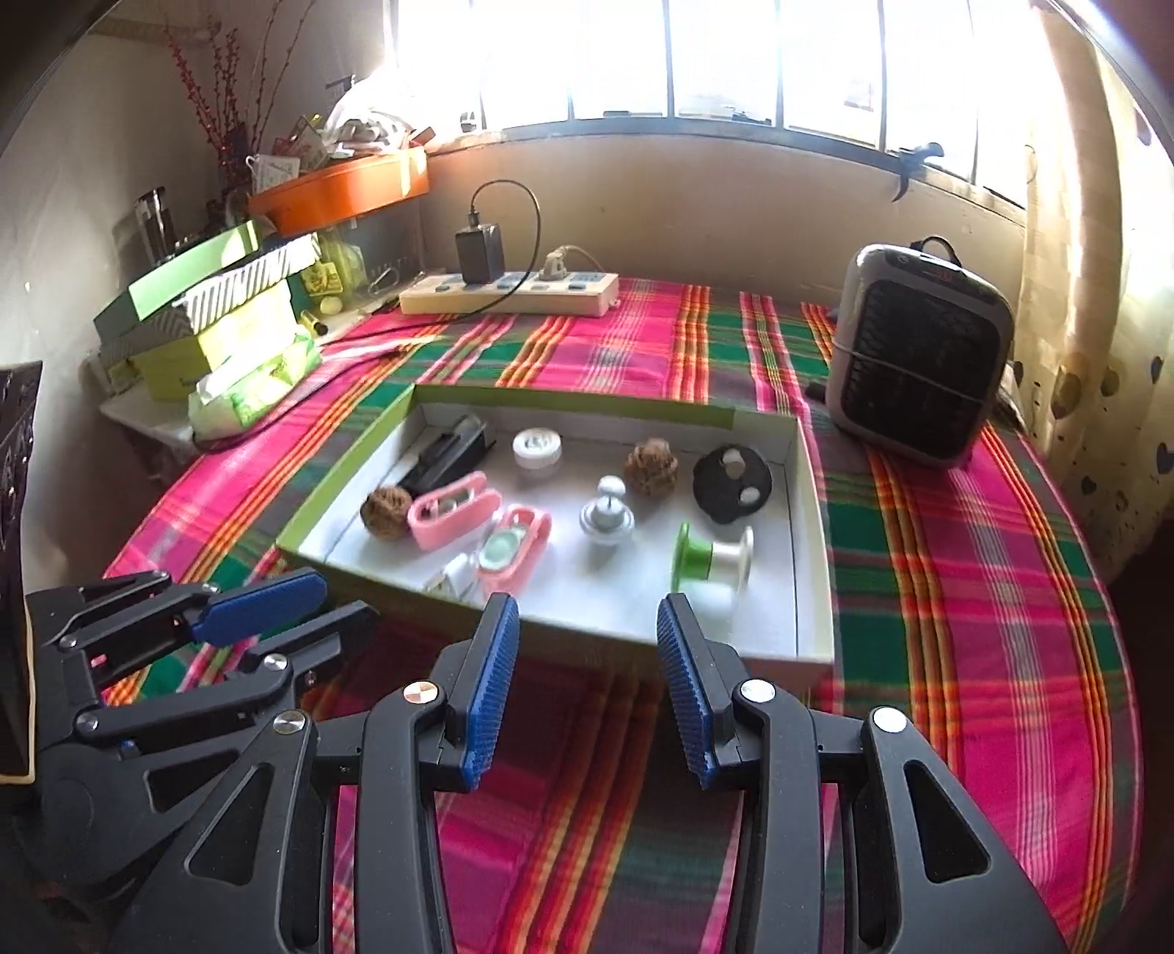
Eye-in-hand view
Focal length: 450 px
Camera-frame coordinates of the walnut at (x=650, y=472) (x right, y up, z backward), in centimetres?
(3.2, 1.0, -21.7)
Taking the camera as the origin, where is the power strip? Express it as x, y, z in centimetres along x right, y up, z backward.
(0.1, 19.5, -41.2)
